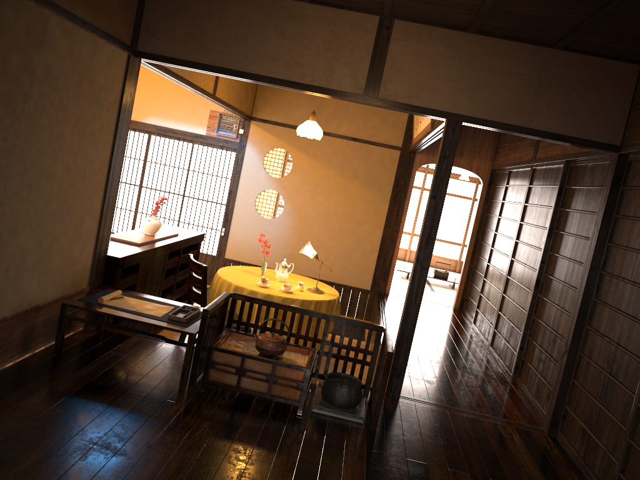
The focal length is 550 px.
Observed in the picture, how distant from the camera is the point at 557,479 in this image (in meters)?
3.24

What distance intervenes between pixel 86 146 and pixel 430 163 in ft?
16.7

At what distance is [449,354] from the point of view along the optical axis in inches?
213

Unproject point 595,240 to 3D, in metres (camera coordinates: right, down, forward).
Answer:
(1.88, 0.11, 3.77)

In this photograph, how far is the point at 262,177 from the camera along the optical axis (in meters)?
7.87

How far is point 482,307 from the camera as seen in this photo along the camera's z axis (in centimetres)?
655

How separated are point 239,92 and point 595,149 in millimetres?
4445

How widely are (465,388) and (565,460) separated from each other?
1.06 m

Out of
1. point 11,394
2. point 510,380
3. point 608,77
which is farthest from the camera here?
point 510,380

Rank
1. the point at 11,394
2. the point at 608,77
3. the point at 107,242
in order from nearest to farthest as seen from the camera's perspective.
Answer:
the point at 11,394 < the point at 608,77 < the point at 107,242

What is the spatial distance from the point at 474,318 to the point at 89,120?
5.01 metres

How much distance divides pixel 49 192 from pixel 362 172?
16.4ft

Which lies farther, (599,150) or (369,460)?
(599,150)

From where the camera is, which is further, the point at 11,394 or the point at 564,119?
the point at 564,119

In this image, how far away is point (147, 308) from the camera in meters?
3.71

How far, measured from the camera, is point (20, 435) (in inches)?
100

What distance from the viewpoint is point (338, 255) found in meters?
7.85

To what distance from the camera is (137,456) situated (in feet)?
8.46

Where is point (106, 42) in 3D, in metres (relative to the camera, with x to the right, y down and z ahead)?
(-1.37, -1.16, 3.55)

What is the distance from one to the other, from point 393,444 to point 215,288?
287cm

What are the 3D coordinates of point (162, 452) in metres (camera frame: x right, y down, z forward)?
(-0.76, 1.09, 2.66)

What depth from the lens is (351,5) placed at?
372 cm

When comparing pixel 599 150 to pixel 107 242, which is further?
pixel 107 242
